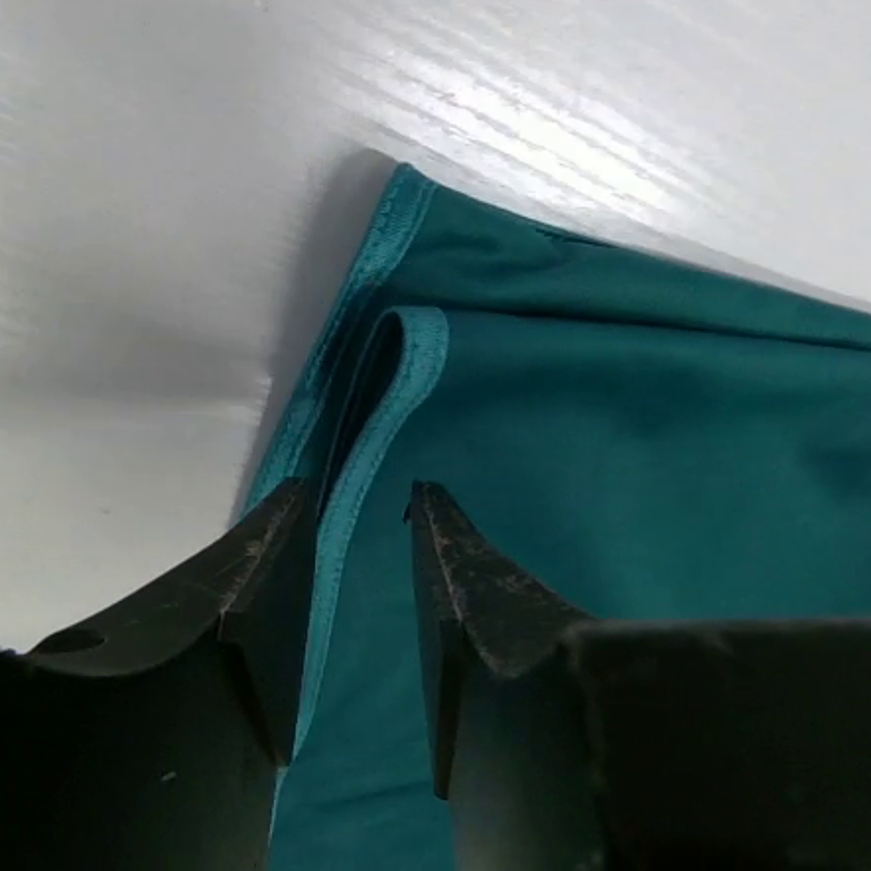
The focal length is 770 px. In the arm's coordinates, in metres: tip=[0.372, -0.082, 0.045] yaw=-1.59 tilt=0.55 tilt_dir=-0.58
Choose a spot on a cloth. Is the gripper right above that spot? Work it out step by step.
Cloth: at (686, 442)
Spot straight below the gripper: (331, 438)
Offset right in the picture ≈ 0.100 m
Offset up in the picture ≈ -0.021 m
Picture right, in the arm's axes = (cos(yaw), sin(yaw)) = (cos(-1.59), sin(-1.59)) = (-0.019, -1.000)
Picture up, in the arm's axes = (-sin(yaw), cos(yaw)) = (1.000, -0.019)
Move = offset right * picture right + offset up * picture up = 0.100 * (-0.019, -1.000) + (-0.021) * (1.000, -0.019) = (-0.023, -0.100) m
Goal = tip + move = (0.372, -0.082) + (-0.023, -0.100) = (0.349, -0.182) m
Length of the move = sqrt((-0.023)^2 + (-0.100)^2) = 0.103 m
Lined up (within 0.02 m)? 0.103 >= 0.02, so no
